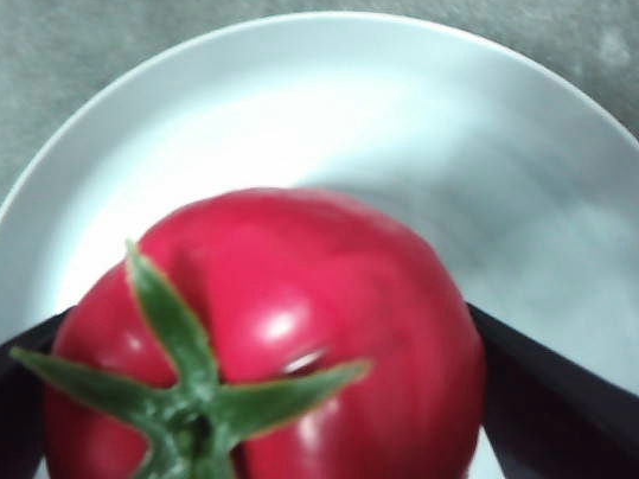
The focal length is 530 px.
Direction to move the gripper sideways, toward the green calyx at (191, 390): left.
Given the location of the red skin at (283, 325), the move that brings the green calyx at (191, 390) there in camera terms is 12 mm right, 8 mm up and 1 mm forward.
